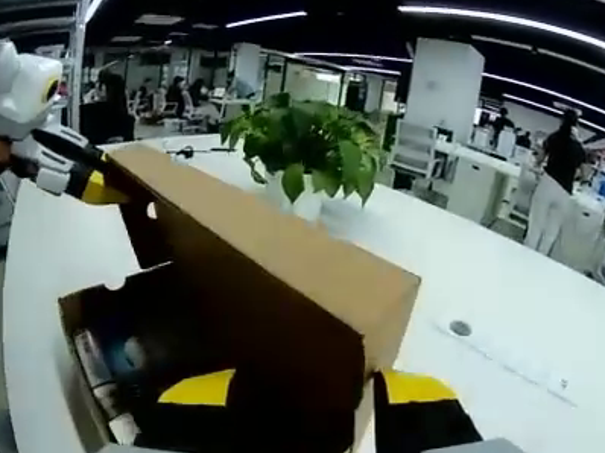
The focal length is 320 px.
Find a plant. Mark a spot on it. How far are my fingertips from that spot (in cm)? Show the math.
Where the fingertips would meet: at (332, 363), depth ≈ 12.8 cm
Plant: at (319, 140), depth ≈ 62.8 cm
Ahead = object depth − fingertip depth = 62.8 − 12.8 = 50.0 cm
Right of the fingertips ≈ 1.8 cm
Down from the fingertips ≈ -24.1 cm
Distance = √(ahead² + right² + down²) = √(50.0² + 1.8² + (-24.1)²) = 55.5 cm
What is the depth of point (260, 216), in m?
0.159
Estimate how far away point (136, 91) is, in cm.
510.1
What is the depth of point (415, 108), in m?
5.186
